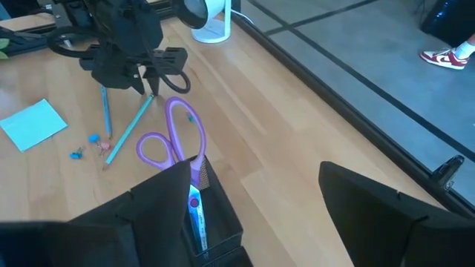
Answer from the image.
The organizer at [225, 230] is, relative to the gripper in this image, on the left.
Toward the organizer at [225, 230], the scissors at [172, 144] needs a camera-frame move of 6 centimeters right, 9 centimeters down and 0 centimeters forward.
